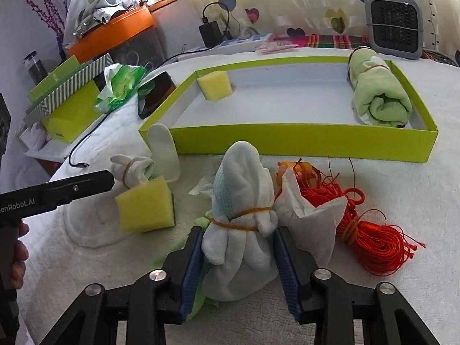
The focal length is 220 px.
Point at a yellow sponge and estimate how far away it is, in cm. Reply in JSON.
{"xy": [214, 85], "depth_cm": 26.1}
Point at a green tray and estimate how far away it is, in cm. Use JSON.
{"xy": [303, 143], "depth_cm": 16.3}
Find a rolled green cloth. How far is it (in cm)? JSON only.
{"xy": [379, 94], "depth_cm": 14.7}
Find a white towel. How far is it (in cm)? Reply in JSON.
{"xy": [241, 256], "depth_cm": 10.0}
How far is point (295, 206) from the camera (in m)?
0.110
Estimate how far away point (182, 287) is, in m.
0.071
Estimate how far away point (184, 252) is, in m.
0.092
